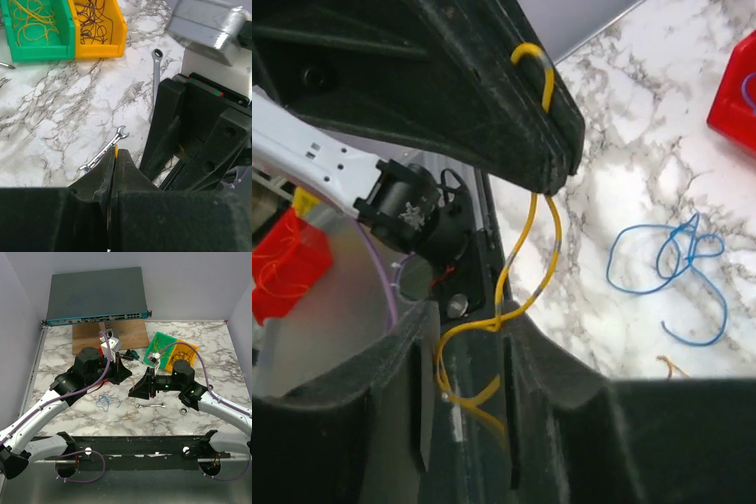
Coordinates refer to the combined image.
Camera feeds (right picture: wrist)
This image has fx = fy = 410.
Question: please estimate depth for the point at (655, 145)
Answer in a sentence.
Answer: It's 42.9 cm away.

Question: How far does the point at (737, 197) lie from the point of view of this shot? Answer in a sentence.
Answer: I'd estimate 35.5 cm.

Question: What is the distance between the camera and the point at (740, 280)? Tell me briefly.
Answer: Roughly 32.3 cm.

Question: Please identify which of the point at (443, 472) and the point at (312, 209) is nearest the camera. Tell me briefly.
Answer: Should be the point at (443, 472).

Question: i need the depth for the point at (582, 87)
Tell me briefly.
Answer: Looks like 53.7 cm.

Question: what depth is the point at (453, 308) at
Tell me briefly.
Answer: Maybe 47.7 cm.

Question: The point at (737, 197) from the point at (582, 87), distance? Tell me briefly.
Answer: Around 26.5 cm.

Question: Can you estimate how far the point at (740, 280) is from the point at (655, 145)? Answer in a sentence.
Answer: It's about 17.1 cm.

